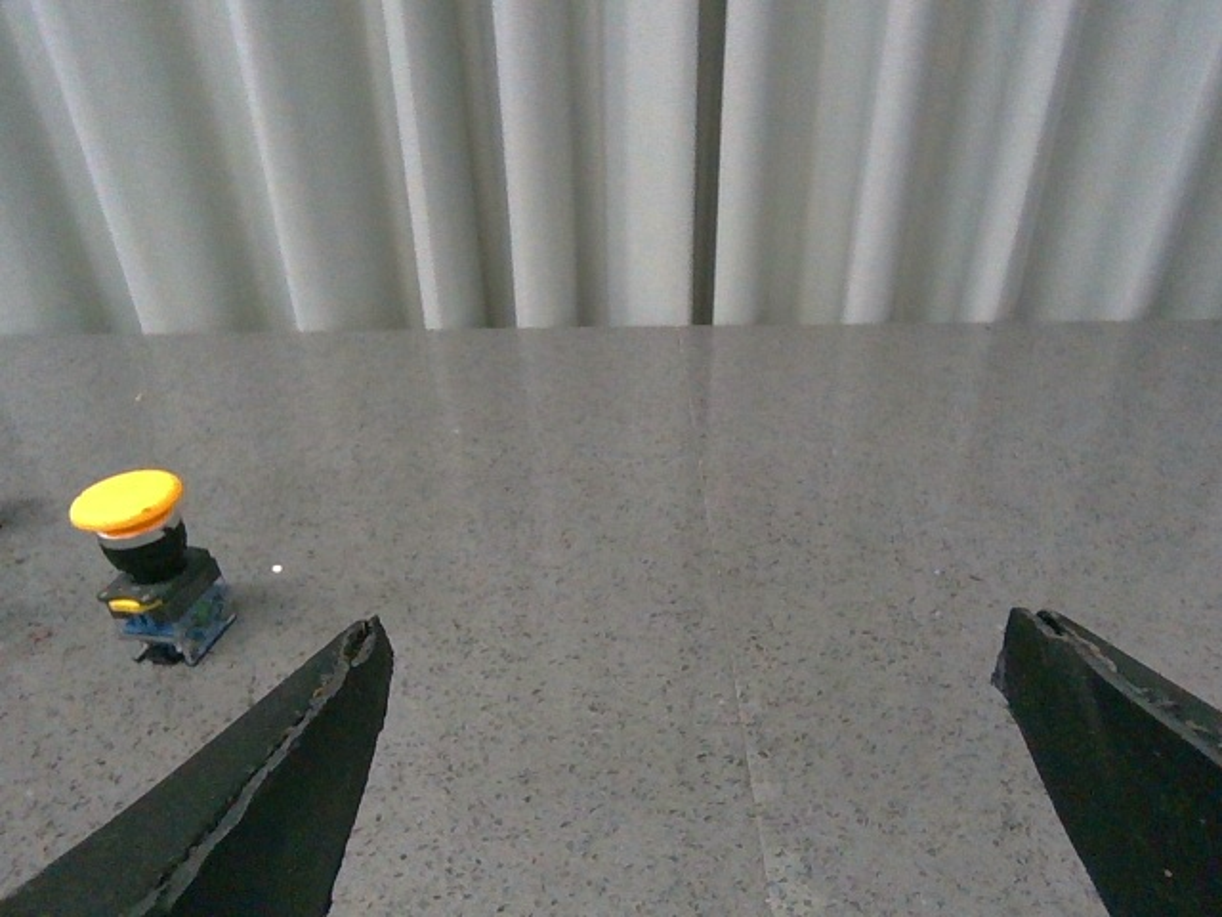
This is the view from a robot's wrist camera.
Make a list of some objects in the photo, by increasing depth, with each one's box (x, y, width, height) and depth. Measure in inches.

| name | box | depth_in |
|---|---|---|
| small bottle with yellow lid | [69, 470, 166, 195] | 11.8 |
| white corrugated curtain | [0, 0, 1222, 332] | 24.7 |

